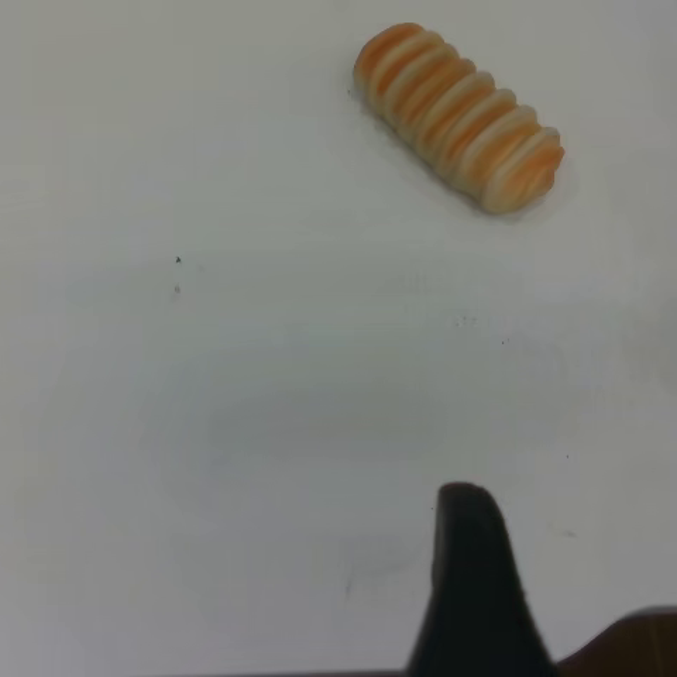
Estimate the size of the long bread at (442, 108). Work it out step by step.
Actual span ≈ 14.7 cm
Endpoints: (364, 45), (546, 193)
Apparent span = √((546 - 364)² + (193 - 45)²) = 235 px
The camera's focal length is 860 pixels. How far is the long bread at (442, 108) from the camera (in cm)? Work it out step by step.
Distance from the camera = focal length × actual span / apparent span = 860 × 14.7 / 235 = 53.8 cm
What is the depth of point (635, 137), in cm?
53.9
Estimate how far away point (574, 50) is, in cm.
57.1
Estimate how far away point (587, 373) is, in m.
0.47
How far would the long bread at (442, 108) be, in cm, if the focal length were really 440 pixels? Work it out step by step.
Distance from the camera = focal length × actual span / apparent span = 440 × 14.7 / 235 = 27.5 cm
